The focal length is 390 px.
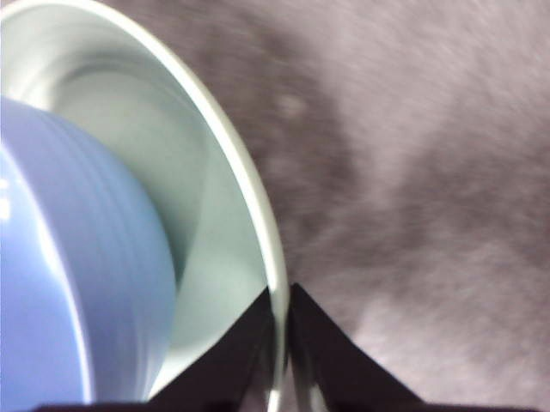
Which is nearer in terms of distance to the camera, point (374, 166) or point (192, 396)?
point (192, 396)

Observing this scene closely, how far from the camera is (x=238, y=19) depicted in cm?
12.7

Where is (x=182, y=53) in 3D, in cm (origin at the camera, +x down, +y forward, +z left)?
(-5.5, 14.0, 3.6)

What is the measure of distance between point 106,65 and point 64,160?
5.2 cm

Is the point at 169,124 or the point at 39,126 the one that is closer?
the point at 39,126

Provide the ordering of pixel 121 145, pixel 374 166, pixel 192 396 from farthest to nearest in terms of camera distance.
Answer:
pixel 121 145 → pixel 374 166 → pixel 192 396

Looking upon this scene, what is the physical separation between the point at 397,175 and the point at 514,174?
2.9 cm

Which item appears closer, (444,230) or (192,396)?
(192,396)

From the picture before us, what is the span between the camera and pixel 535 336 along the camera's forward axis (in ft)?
0.331

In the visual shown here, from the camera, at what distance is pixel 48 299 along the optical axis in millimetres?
118

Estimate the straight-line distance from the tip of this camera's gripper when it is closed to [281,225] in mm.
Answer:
24

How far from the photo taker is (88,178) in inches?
3.87

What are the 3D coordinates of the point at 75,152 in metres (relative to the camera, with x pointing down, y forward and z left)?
(-0.014, 0.100, 0.053)

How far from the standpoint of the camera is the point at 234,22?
12.8 cm

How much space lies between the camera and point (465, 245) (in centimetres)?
10.6

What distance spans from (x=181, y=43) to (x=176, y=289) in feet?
0.292

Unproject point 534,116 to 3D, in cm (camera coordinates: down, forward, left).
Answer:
(-2.2, 9.4, -6.1)

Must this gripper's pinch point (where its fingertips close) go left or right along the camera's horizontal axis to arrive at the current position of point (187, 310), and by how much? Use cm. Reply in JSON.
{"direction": "left", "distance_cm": 3.5}

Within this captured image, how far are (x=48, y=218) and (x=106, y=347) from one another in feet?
0.105

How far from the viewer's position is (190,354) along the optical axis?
0.480 feet

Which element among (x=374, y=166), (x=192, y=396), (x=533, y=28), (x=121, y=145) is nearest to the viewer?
(x=192, y=396)

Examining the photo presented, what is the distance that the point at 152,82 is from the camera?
0.124m

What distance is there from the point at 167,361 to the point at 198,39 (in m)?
0.121

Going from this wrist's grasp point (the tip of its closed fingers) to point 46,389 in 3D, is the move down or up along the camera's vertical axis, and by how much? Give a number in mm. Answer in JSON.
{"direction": "down", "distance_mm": 25}

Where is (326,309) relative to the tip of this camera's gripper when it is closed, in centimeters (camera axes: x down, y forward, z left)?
(0.5, 0.6, -1.4)

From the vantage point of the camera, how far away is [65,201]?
9.0cm

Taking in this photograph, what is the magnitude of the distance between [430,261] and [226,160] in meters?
0.067
